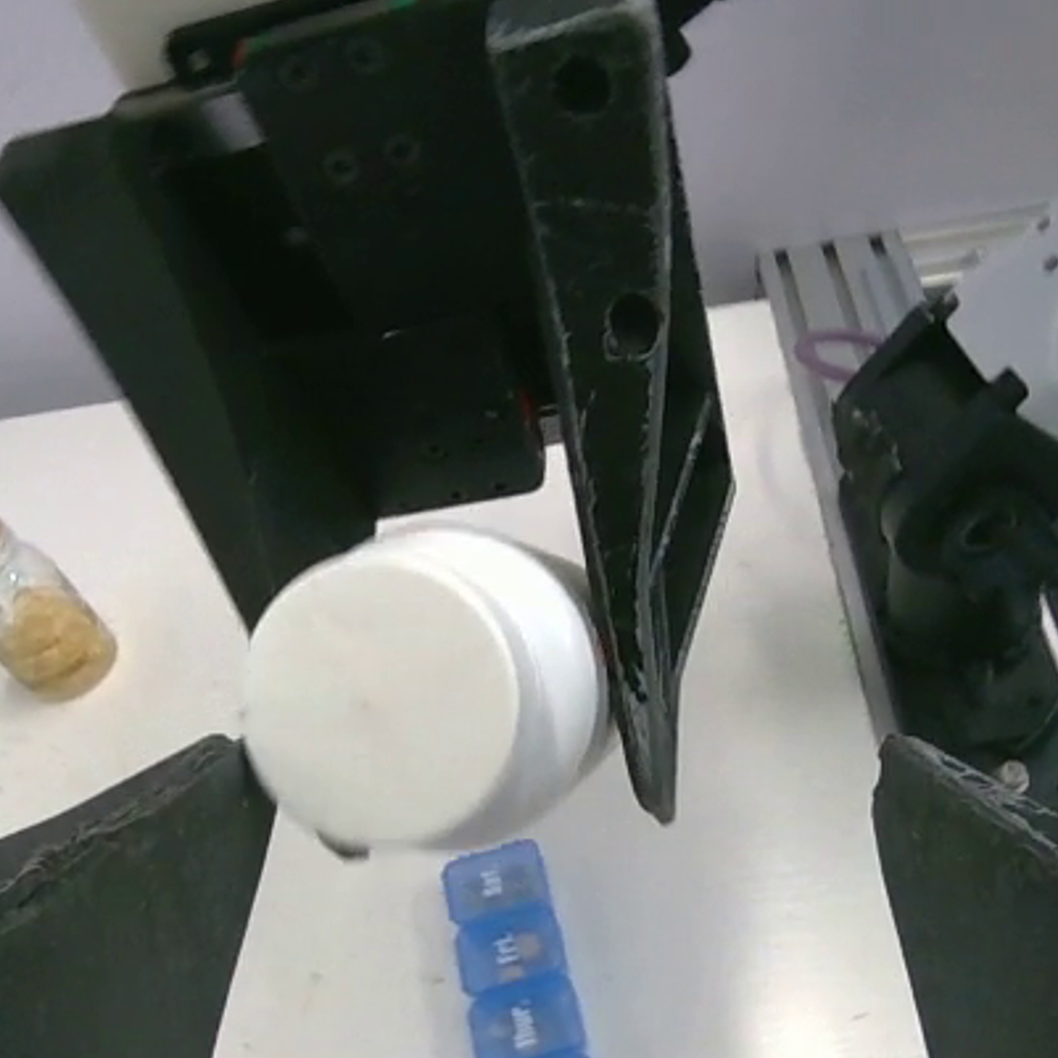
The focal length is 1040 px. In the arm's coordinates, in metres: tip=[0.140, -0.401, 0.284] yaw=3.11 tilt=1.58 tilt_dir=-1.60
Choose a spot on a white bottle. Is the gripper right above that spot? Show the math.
White bottle: pixel (426, 708)
Spot straight below the gripper: (566, 763)
Offset right in the image ≈ -0.015 m
Offset up in the image ≈ -0.003 m
Image right, in the arm's axes = (cos(yaw), sin(yaw)) = (cos(3.11), sin(3.11)) = (-1.000, 0.032)
Image up, in the arm's axes = (-sin(yaw), cos(yaw)) = (-0.032, -1.000)
Move = offset right · image right + offset up · image up = -0.015 · (-1.000, 0.032) + (-0.003) · (-0.032, -1.000) = (0.015, 0.003) m
Target = tip + move = (0.140, -0.401) + (0.015, 0.003) = (0.155, -0.398) m
Distance to move = √(0.015² + 0.003²) = 0.015 m
Lined up (within 0.02 m)? 0.015 < 0.02, so yes
